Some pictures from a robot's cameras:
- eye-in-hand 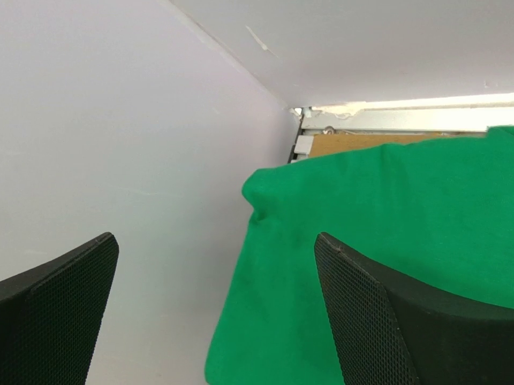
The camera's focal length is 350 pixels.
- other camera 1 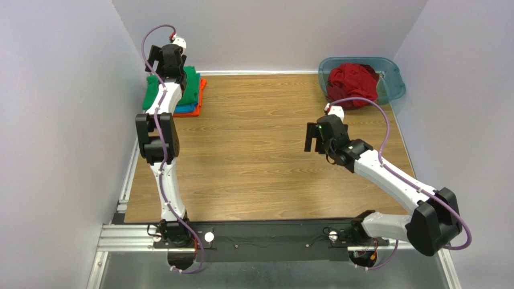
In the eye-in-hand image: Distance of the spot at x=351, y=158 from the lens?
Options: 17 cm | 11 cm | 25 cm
25 cm
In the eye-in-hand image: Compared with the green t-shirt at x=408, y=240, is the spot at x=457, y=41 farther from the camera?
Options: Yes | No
Yes
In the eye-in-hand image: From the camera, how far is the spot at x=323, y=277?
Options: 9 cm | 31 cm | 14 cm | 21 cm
14 cm
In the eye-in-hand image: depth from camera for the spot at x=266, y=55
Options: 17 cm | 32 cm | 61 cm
32 cm
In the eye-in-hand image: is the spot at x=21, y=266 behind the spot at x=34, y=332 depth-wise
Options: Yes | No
Yes
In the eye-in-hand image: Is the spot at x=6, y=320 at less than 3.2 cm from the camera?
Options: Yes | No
No
